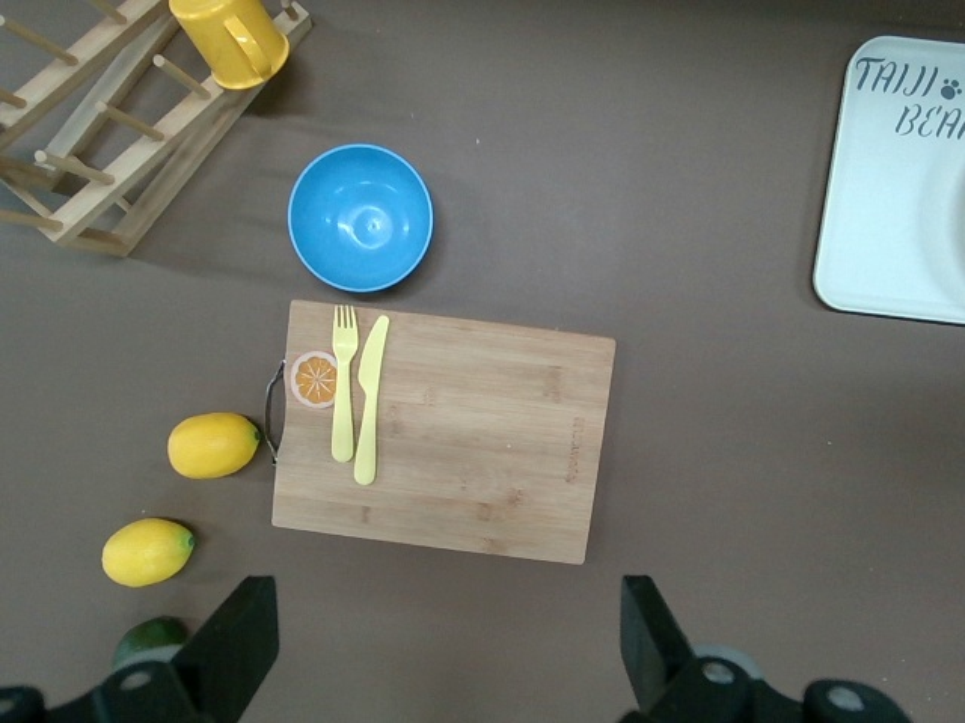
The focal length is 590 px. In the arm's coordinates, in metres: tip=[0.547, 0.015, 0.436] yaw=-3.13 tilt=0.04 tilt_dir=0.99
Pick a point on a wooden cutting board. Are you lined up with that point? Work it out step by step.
Wooden cutting board: at (490, 407)
Going straight down, the gripper lands at: (487, 377)
Offset right in the image ~ 0.003 m
Offset up in the image ~ -0.030 m
Image right, in the arm's axes = (cos(yaw), sin(yaw)) = (cos(-3.13), sin(-3.13)) = (-1.000, -0.012)
Image up, in the arm's axes = (-sin(yaw), cos(yaw)) = (0.012, -1.000)
Move = offset right * image right + offset up * image up = 0.003 * (-1.000, -0.012) + (-0.030) * (0.012, -1.000) = (-0.003, 0.030) m
Goal = tip + move = (0.547, 0.015) + (-0.003, 0.030) = (0.544, 0.045) m
Distance to move = sqrt((-0.003)**2 + 0.030**2) = 0.030 m
Lined up (within 0.02 m)? 0.030 >= 0.02, so no
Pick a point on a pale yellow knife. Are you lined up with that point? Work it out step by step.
Pale yellow knife: at (370, 368)
Going straight down, the gripper lands at: (487, 377)
Offset right in the image ~ -0.117 m
Offset up in the image ~ 0.011 m
Image right, in the arm's axes = (cos(yaw), sin(yaw)) = (cos(-3.13), sin(-3.13)) = (-1.000, -0.012)
Image up, in the arm's axes = (-sin(yaw), cos(yaw)) = (0.012, -1.000)
Move = offset right * image right + offset up * image up = -0.117 * (-1.000, -0.012) + 0.011 * (0.012, -1.000) = (0.117, -0.010) m
Goal = tip + move = (0.547, 0.015) + (0.117, -0.010) = (0.664, 0.005) m
Distance to move = sqrt(0.117**2 + (-0.010)**2) = 0.117 m
Lined up (within 0.02 m)? 0.117 >= 0.02, so no
